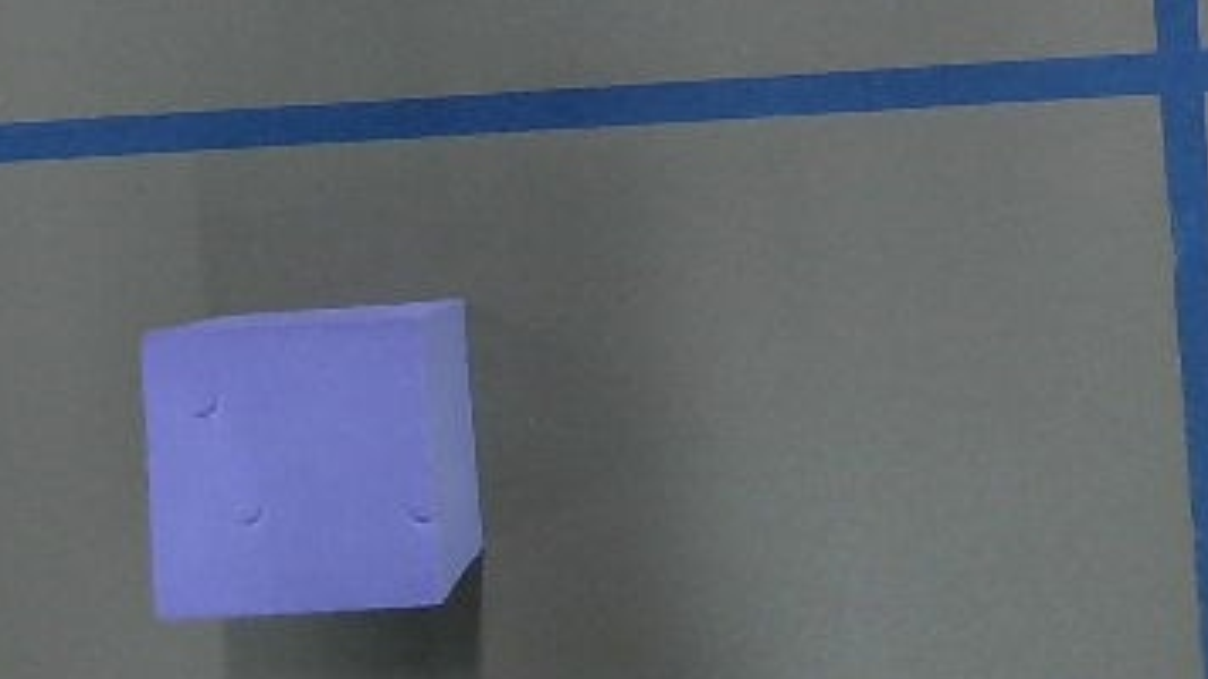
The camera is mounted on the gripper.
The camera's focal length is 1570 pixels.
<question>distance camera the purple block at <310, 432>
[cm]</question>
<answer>Its depth is about 33.0 centimetres.</answer>
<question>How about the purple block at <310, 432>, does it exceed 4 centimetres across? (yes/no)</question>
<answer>yes</answer>
